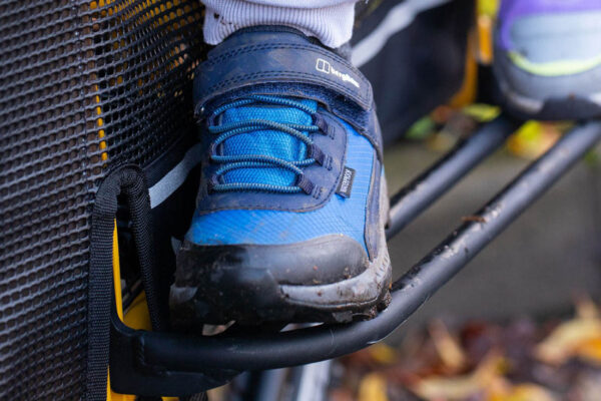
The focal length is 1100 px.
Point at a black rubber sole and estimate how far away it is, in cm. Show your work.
Position in the image: (279, 298)
Endpoints: (171, 304), (388, 292)
Apparent size = sqrt((388 - 171)**2 + (304 - 292)**2) = 217 px
Real size ~ 7.4 cm
Distance = focal length * real size / apparent size = 1100 * 7.4 / 217 = 37.5 cm
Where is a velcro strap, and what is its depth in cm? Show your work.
Position in the image: (278, 67)
Endpoints: (202, 63), (361, 73)
Apparent size = sqrt((361 - 202)**2 + (73 - 63)**2) = 159 px
Real size ~ 6.0 cm
Distance = focal length * real size / apparent size = 1100 * 6.0 / 159 = 41.5 cm
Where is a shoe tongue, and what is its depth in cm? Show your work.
Position in the image: (266, 141)
Endpoints: (228, 182), (302, 99)
Apparent size = sqrt((302 - 228)**2 + (182 - 99)**2) = 111 px
Real size ~ 4.1 cm
Distance = focal length * real size / apparent size = 1100 * 4.1 / 111 = 40.6 cm
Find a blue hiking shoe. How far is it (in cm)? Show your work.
Position in the image: (284, 188)
Endpoints: (281, 321), (287, 29)
Apparent size = sqrt((287 - 281)**2 + (321 - 29)**2) = 292 px
Real size ~ 10.7 cm
Distance = focal length * real size / apparent size = 1100 * 10.7 / 292 = 40.3 cm
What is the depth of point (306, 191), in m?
0.398
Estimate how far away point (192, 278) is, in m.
0.381
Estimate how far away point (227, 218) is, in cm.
39.2
